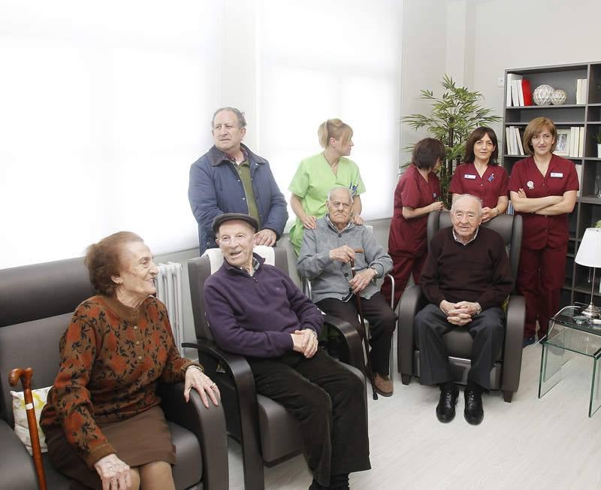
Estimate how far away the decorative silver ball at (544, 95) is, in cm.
468.4
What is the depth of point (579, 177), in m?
4.512
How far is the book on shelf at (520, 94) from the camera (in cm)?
476.2
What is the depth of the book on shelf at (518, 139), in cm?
483.2
